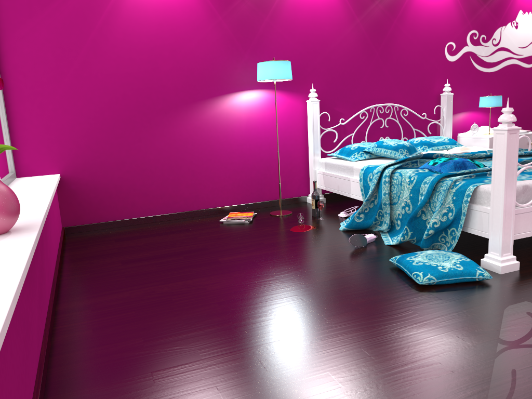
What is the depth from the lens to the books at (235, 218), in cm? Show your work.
Edge pixels: (220, 219), (253, 218)
Actual span across the line of sight: about 28.4 cm
Span in the image = sqrt((253 - 220)^2 + (219 - 218)^2) = 33 px
Focal length: about 460 px
Distance from the camera = focal length * actual span / span in the image = 460 * 28.4 / 33 = 395.9 cm
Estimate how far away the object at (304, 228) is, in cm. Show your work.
Edge pixels: (290, 229), (315, 227)
Actual span across the line of sight: about 19.2 cm
Span in the image = sqrt((315 - 290)^2 + (229 - 227)^2) = 25 px
Distance from the camera = focal length * actual span / span in the image = 460 * 19.2 / 25 = 353.3 cm
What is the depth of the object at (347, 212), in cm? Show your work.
Edge pixels: (340, 217), (358, 206)
Actual span across the line of sight: about 18.3 cm
Span in the image = sqrt((358 - 340)^2 + (217 - 206)^2) = 21 px
Distance from the camera = focal length * actual span / span in the image = 460 * 18.3 / 21 = 400.9 cm
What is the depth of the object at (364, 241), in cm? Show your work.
Edge pixels: (348, 240), (375, 239)
Actual span across the line of sight: about 18.0 cm
Span in the image = sqrt((375 - 348)^2 + (240 - 239)^2) = 27 px
Distance from the camera = focal length * actual span / span in the image = 460 * 18.0 / 27 = 306.7 cm
